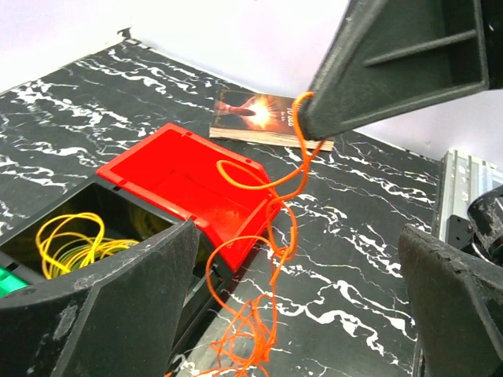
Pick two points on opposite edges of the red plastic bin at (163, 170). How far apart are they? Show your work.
True size ~ 18.1 cm
Opposite edges: (137, 144), (265, 222)
Apparent size = sqrt((265 - 137)**2 + (222 - 144)**2) = 150 px
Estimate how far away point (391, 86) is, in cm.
14.4
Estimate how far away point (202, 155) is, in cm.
44.5
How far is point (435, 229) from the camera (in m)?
0.523
